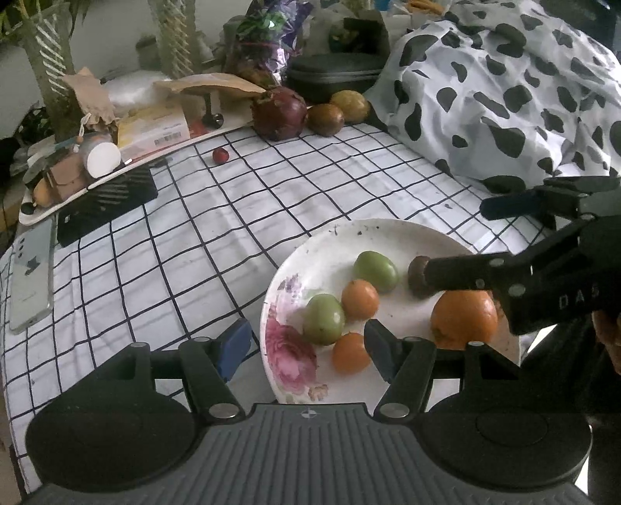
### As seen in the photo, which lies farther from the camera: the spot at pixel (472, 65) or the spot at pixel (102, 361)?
spot at pixel (472, 65)

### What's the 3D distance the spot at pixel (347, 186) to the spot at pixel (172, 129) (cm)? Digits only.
25.7

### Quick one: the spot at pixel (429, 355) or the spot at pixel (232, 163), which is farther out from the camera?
spot at pixel (232, 163)

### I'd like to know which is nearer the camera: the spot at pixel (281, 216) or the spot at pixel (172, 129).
spot at pixel (281, 216)

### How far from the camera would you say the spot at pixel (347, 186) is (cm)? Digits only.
32.1

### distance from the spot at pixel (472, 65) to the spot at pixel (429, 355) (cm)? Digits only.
54.0

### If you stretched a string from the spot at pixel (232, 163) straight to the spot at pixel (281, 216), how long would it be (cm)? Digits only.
11.9

